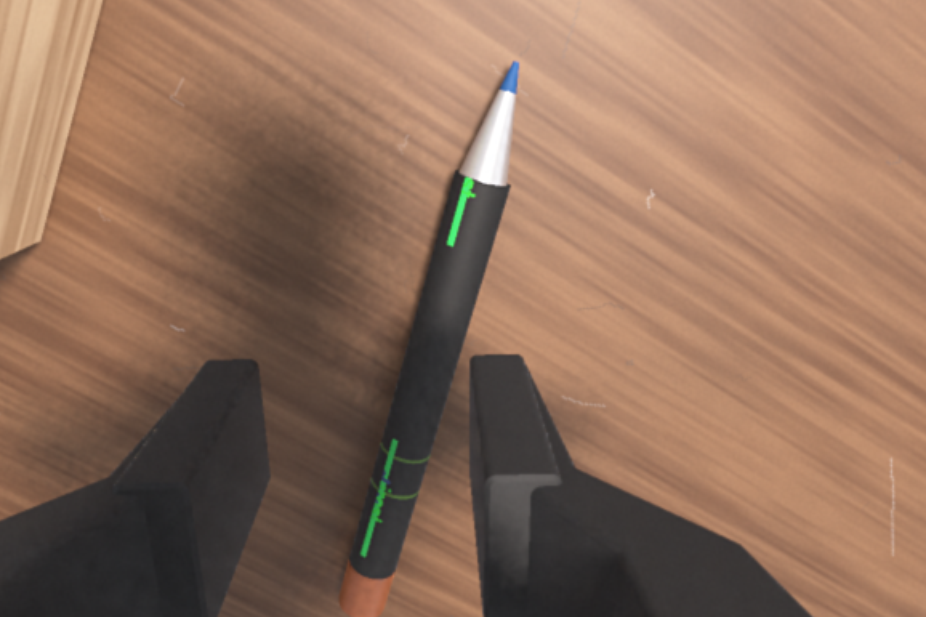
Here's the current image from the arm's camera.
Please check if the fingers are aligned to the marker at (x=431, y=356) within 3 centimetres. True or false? true
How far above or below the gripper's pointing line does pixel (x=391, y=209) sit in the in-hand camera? up: 1.8 centimetres
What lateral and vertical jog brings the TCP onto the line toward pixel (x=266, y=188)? left: 2.8 centimetres and up: 2.3 centimetres
